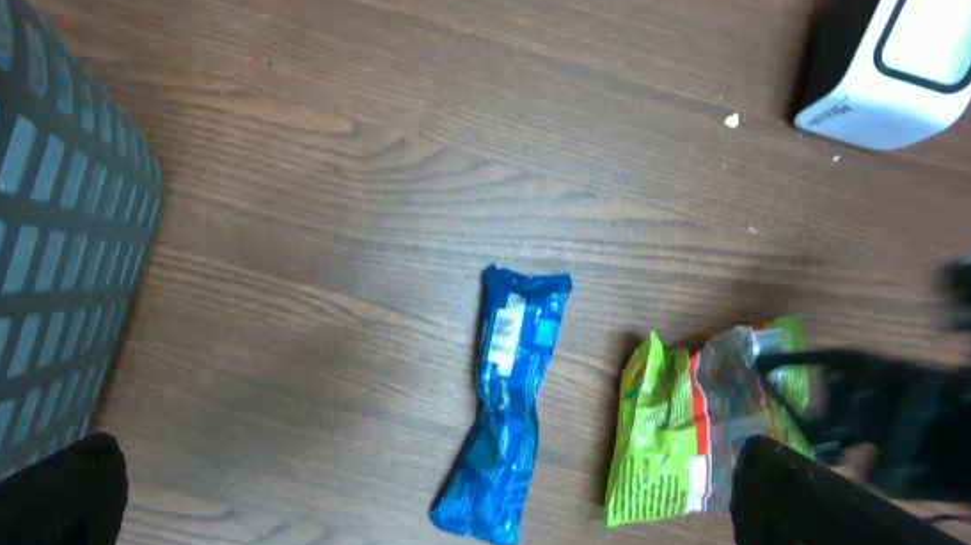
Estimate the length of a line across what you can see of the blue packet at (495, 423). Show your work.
Physical size: about 17.9 cm
Opposite edges: (472, 535), (526, 278)
Apparent size = sqrt((526 - 472)^2 + (535 - 278)^2) = 263 px
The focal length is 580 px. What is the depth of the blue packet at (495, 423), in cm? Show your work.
Depth = focal length * physical size / apparent size = 580 * 17.9 / 263 = 39.5 cm
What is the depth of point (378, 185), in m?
0.416
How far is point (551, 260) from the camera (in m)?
0.423
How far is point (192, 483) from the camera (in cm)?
39.6
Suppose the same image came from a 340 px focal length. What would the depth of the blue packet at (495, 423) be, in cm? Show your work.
Depth = focal length * physical size / apparent size = 340 * 17.9 / 263 = 23.1 cm
